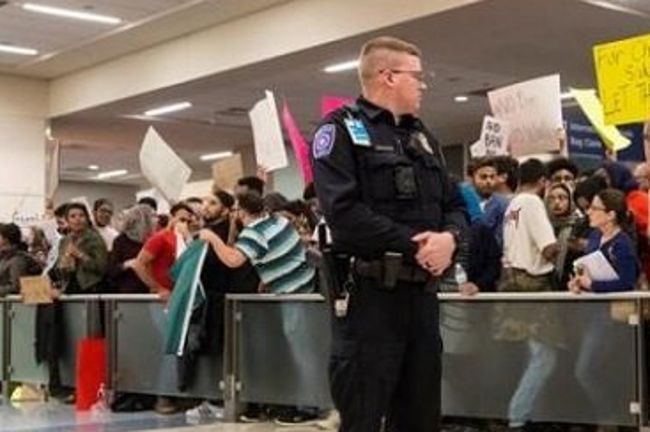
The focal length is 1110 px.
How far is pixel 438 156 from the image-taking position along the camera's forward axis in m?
3.53

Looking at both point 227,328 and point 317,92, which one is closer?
point 227,328

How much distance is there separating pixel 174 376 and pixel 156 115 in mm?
10555

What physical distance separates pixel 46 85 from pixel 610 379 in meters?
13.3

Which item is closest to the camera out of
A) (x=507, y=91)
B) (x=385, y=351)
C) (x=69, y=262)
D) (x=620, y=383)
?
(x=385, y=351)

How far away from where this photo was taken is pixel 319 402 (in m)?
6.90

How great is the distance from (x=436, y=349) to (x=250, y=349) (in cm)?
413

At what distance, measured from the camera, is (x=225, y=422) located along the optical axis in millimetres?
7482

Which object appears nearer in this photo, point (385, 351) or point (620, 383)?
point (385, 351)

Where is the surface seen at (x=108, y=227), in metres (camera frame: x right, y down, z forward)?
(-2.09, 0.11, 10.95)

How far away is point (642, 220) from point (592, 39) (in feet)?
21.8

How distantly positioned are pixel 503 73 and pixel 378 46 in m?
11.4

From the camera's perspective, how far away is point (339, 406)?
3.32 m

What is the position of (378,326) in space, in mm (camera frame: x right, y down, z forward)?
(158, 330, 3301)

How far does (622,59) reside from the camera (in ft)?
21.1

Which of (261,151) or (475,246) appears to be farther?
(261,151)

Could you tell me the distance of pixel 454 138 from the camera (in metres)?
20.4

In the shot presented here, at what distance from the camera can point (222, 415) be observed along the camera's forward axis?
781 centimetres

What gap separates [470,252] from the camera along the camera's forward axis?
21.3ft

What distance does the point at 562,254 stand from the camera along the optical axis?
6.36 m

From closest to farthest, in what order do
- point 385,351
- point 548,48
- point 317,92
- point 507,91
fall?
point 385,351 < point 507,91 < point 548,48 < point 317,92

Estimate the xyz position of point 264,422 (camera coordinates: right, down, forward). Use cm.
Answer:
(-40, 137, 741)

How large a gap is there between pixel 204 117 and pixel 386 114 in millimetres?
15125
